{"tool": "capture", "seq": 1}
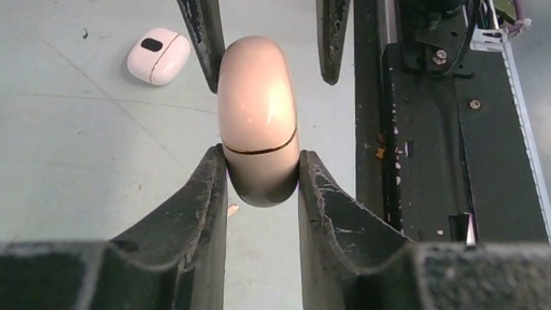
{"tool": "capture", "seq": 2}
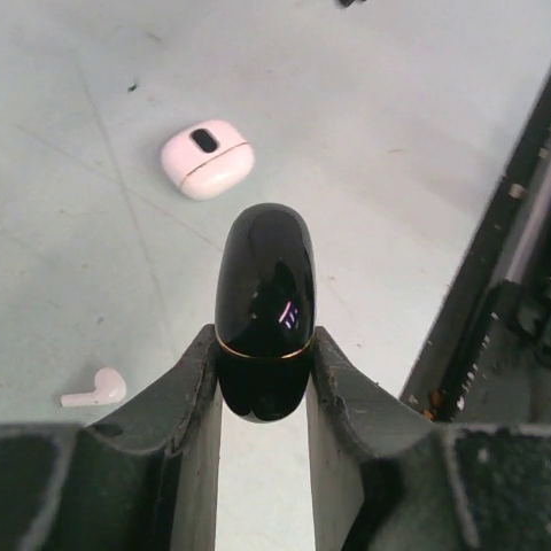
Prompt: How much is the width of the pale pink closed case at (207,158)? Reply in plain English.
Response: Close to 2.1in.

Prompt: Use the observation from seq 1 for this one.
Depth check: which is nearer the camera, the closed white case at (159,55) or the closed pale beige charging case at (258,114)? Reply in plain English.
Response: The closed pale beige charging case is in front.

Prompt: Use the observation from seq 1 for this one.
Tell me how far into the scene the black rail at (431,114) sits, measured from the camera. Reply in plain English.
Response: It's roughly 16.3in from the lens.

